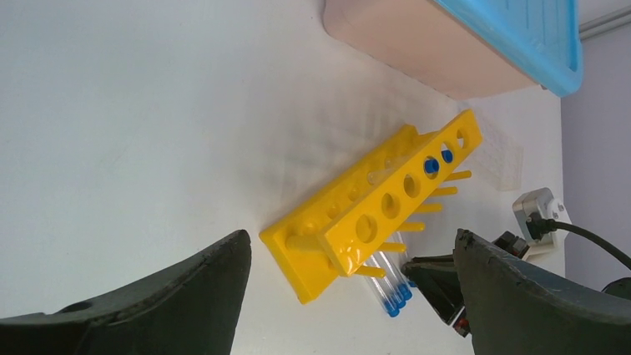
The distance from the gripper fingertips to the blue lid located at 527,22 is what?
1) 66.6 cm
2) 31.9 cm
2
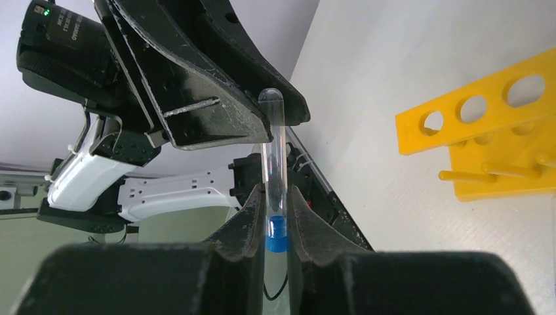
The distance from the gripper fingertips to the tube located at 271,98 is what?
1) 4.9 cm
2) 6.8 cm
1
